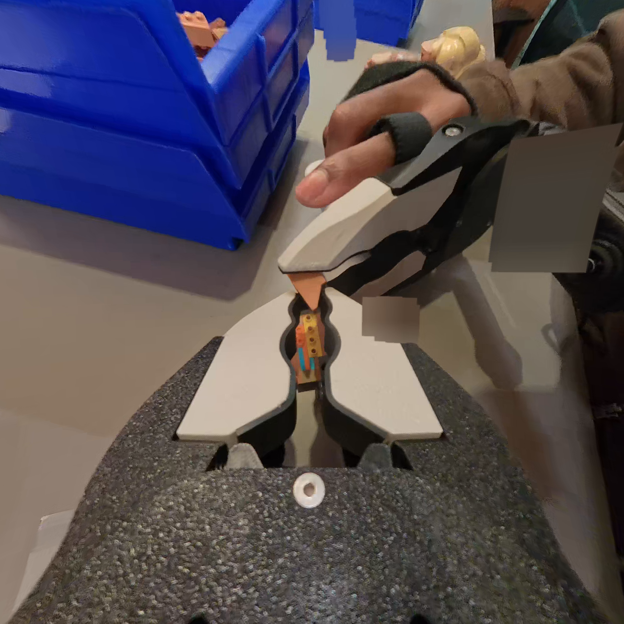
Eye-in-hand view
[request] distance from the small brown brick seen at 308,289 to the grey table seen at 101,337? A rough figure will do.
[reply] 17 centimetres
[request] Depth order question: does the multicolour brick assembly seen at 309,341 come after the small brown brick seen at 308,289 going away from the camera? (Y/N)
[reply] Y
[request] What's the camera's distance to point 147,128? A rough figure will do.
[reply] 14 centimetres
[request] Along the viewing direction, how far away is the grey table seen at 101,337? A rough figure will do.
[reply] 19 centimetres
